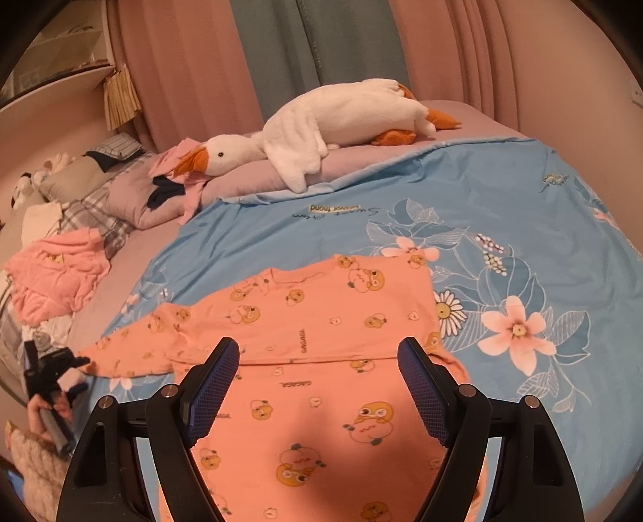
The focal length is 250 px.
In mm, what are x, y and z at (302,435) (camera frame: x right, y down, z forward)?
(-17, 155, 205)

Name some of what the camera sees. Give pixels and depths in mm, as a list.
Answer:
- blue floral quilt (523,225): 342 mm

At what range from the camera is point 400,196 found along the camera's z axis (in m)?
0.498

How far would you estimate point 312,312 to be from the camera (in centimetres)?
31.4

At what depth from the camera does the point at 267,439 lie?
0.207m

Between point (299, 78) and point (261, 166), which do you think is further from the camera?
point (299, 78)

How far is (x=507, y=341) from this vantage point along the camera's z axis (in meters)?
0.220

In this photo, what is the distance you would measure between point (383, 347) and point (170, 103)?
1.729 metres

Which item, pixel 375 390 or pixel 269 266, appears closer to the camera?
pixel 375 390

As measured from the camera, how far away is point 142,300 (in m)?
0.433

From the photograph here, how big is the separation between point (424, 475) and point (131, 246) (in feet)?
3.263

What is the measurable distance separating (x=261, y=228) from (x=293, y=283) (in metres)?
0.175

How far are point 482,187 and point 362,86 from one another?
1.389ft

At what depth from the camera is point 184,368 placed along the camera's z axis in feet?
0.926

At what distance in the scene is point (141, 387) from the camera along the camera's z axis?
0.278m

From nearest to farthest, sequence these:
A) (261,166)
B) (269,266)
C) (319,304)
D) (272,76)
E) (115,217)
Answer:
(319,304)
(269,266)
(261,166)
(115,217)
(272,76)

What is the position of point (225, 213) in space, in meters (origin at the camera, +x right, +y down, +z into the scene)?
(-0.254, -0.167, 0.612)

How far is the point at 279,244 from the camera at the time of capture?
17.93 inches
